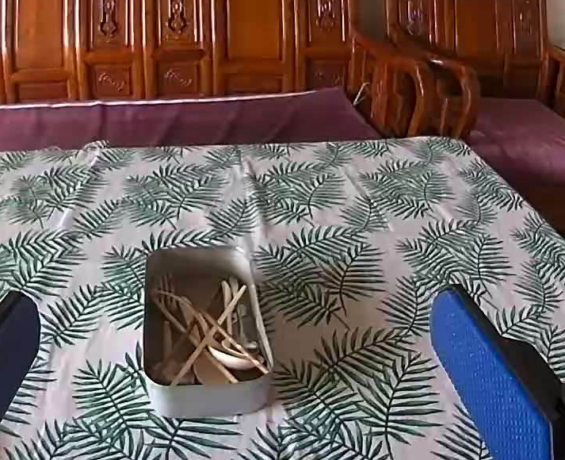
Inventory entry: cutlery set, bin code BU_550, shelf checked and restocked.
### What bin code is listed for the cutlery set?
The bin code listed for the cutlery set is BU_550.

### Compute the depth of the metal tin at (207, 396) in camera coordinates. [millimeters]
approx. 430 millimeters

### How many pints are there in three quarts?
There are six pints in three quarts.

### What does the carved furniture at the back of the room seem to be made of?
Polished wood

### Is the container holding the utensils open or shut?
Open

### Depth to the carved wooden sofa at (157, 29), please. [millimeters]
approx. 1410 millimeters

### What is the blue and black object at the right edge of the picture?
It appears to be one of the gripper's fingers, with a textured blue pad.

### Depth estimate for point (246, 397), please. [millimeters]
approx. 442 millimeters

